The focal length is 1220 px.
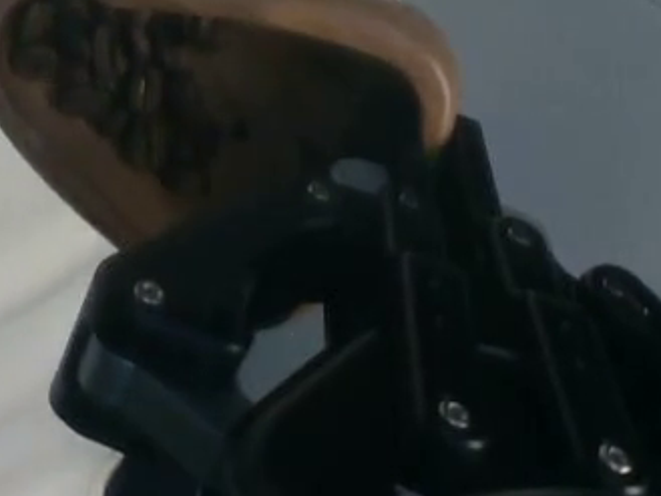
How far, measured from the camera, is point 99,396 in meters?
0.15

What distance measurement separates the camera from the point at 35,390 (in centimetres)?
63.8

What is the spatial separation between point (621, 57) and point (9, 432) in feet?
2.27

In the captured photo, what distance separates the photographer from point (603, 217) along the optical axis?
1.15 metres

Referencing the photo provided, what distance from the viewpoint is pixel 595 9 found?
1127mm

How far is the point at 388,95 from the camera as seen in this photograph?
206mm

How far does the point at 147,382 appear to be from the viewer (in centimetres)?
14.9

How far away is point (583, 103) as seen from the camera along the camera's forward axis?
3.757ft

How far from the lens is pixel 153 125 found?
216 mm

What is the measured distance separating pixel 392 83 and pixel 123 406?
8.0 cm

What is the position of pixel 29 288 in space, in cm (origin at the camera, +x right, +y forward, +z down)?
(-14.2, 56.9, 1.9)

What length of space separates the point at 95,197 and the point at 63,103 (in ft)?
0.06

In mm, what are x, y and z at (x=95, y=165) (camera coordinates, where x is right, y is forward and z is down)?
(-42, 216, -15)

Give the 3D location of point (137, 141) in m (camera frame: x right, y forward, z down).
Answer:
(-0.034, 0.216, -0.019)

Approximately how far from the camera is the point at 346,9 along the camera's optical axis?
7.82 inches
